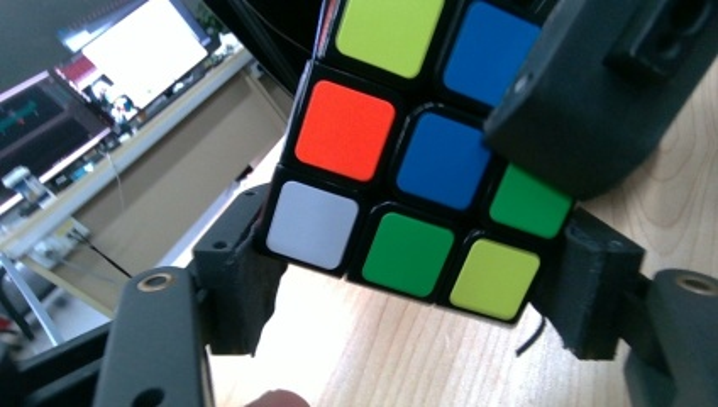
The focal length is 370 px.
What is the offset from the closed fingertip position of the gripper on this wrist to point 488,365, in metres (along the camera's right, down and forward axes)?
(0.046, 0.064, 0.046)

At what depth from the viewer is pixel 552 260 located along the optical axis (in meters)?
0.081

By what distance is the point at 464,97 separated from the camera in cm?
7.6

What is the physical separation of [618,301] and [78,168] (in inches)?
71.47

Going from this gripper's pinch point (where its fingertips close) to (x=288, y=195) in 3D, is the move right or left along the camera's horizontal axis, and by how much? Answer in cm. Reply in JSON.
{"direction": "left", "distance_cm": 2.7}

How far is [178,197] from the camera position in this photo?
5.100 ft

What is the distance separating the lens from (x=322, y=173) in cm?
8.4

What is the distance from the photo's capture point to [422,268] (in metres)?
0.087

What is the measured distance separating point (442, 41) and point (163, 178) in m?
1.659

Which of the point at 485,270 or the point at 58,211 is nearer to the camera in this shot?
the point at 485,270

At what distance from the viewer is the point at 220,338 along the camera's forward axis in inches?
2.93

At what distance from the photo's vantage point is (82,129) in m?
1.621

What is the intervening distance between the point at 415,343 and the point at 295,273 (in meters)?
0.132

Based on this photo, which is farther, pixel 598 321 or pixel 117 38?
pixel 117 38

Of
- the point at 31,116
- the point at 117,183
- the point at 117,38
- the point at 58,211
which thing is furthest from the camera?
the point at 117,38

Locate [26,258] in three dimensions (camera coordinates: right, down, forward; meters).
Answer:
(-1.081, 0.183, 1.189)

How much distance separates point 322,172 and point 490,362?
12.6 centimetres

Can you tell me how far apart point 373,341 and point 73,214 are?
1495mm

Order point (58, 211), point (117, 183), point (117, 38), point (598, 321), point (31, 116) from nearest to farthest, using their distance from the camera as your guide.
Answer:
point (598, 321) < point (58, 211) < point (117, 183) < point (31, 116) < point (117, 38)

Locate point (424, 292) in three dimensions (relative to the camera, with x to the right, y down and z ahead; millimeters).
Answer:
(16, 22, 89)

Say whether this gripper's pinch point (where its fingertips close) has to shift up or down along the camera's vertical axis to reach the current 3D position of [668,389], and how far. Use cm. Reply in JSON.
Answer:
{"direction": "down", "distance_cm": 2.4}

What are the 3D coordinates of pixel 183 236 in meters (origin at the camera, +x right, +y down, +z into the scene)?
(-0.743, 0.145, 1.567)

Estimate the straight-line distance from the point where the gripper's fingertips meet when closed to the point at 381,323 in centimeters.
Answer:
11.3

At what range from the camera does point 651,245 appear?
0.516 feet

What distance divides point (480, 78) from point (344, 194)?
0.038m

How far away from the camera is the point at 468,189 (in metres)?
0.081

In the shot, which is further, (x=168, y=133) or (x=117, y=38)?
(x=117, y=38)
